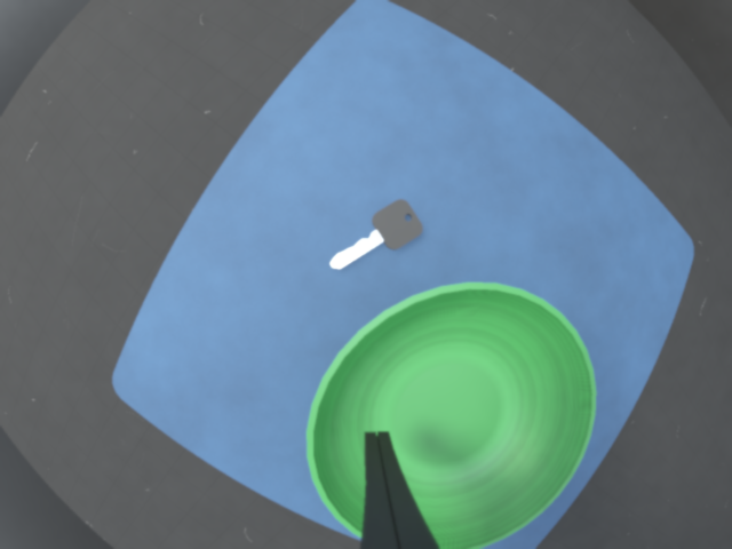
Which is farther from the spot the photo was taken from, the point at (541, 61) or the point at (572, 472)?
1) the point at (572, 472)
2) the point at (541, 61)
2
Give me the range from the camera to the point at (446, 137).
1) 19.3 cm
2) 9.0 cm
1
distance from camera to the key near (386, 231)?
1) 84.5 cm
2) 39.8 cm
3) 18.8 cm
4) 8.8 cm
3
